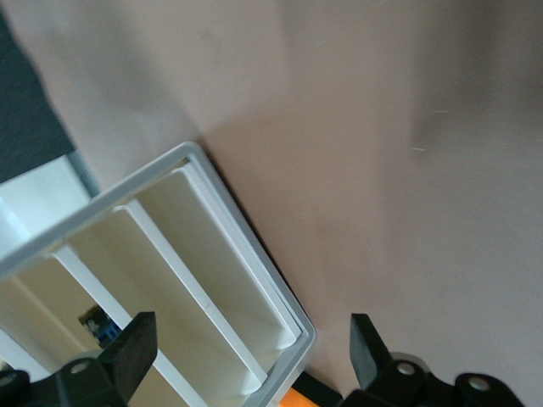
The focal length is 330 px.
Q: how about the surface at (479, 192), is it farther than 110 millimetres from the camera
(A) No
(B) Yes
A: (B)
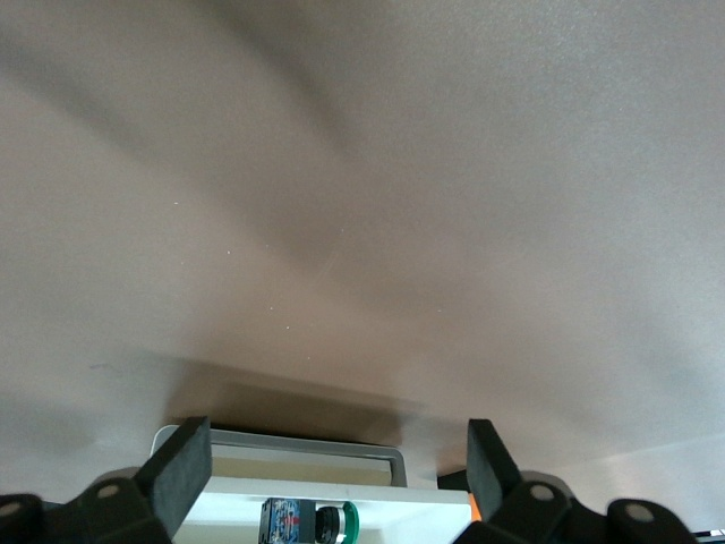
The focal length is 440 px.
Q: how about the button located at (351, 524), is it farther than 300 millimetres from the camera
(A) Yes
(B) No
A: (A)
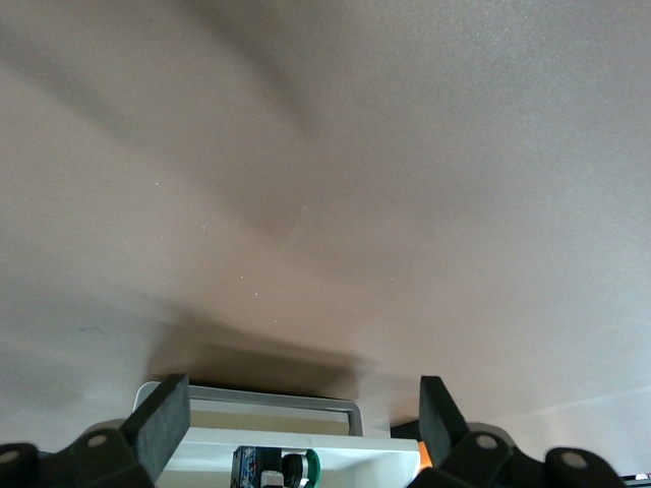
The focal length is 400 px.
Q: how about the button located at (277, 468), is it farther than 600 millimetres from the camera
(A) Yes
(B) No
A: (B)
